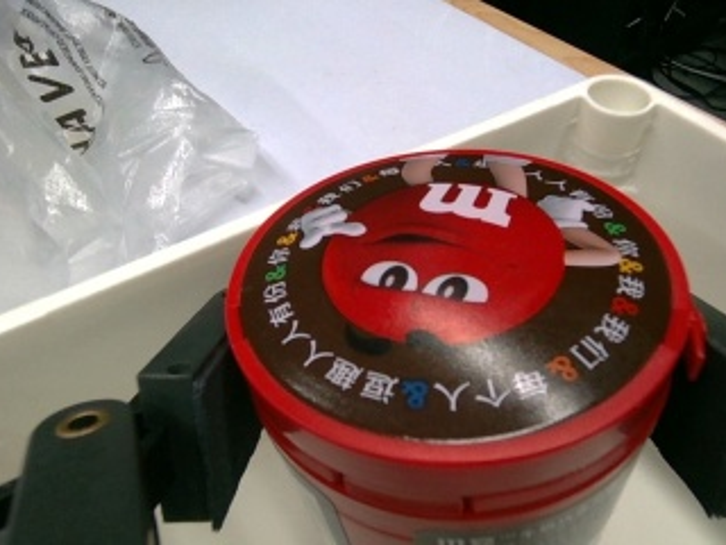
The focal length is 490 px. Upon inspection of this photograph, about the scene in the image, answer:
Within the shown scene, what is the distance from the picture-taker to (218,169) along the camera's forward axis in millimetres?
210

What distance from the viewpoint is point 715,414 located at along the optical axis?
0.063 metres

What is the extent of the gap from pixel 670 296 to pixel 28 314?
103 millimetres

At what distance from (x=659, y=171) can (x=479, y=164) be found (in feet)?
0.247

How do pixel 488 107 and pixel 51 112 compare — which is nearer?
pixel 51 112

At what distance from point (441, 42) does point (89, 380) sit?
0.959 feet

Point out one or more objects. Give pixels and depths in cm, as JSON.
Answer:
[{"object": "candy tub", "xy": [454, 282], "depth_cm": 5.9}]

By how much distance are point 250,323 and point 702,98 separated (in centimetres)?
173.4

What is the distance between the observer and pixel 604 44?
4.326ft

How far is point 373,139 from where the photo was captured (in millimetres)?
253

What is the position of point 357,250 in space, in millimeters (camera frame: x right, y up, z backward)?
(-1, 3, -67)

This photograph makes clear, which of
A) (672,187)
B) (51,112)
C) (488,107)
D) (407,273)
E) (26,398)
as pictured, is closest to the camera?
(407,273)

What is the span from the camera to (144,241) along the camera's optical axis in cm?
18.4

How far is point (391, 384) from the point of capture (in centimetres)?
5.2

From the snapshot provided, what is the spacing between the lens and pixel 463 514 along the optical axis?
0.053 metres

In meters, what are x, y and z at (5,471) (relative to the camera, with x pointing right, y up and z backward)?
(-0.071, -0.040, -0.104)

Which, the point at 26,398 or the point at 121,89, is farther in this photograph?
the point at 121,89

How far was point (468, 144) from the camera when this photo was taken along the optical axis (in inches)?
4.66
